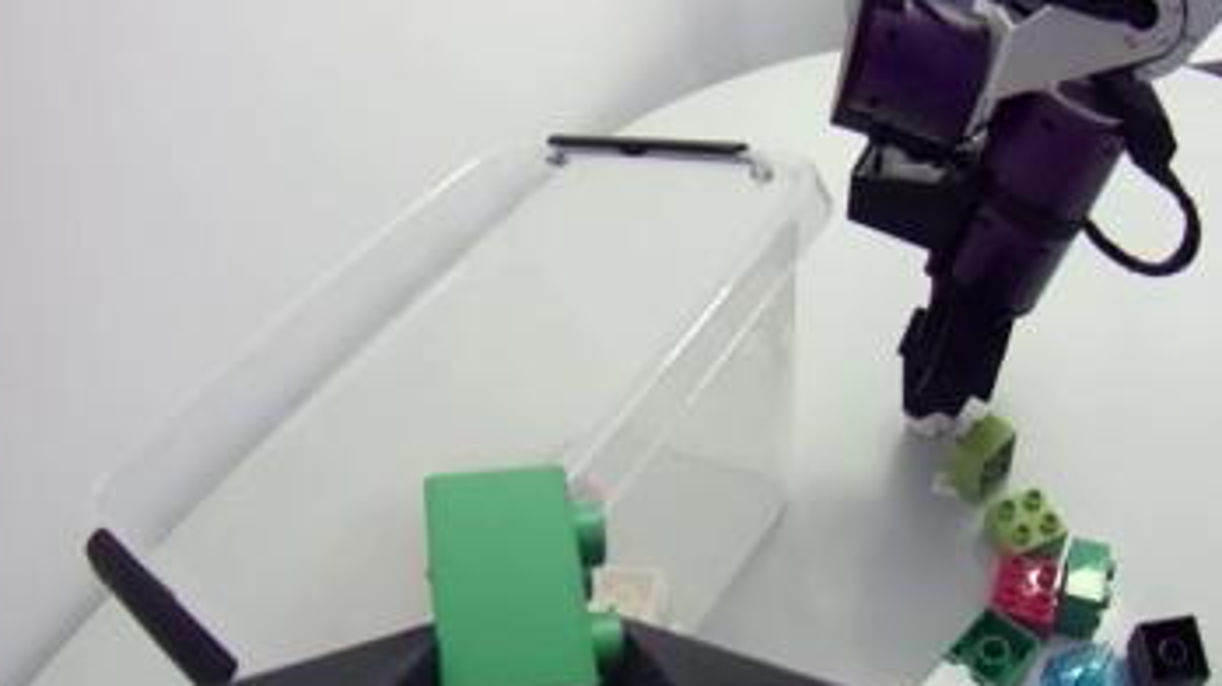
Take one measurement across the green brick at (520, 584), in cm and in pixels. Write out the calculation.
Physical size ≈ 2.1 cm
Opposite edges: (433, 591), (590, 580)
Size in the image = √((590 − 433)² + (591 − 580)²) = 157 px
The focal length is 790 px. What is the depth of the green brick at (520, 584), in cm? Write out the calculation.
Depth = focal length × physical size / size in the image = 790 × 2.1 / 157 = 10.6 cm
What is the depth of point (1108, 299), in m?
0.421
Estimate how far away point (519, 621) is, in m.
0.100
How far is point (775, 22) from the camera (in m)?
1.074
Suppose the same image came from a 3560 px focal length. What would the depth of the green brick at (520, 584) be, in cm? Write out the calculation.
Depth = focal length × physical size / size in the image = 3560 × 2.1 / 157 = 47.6 cm
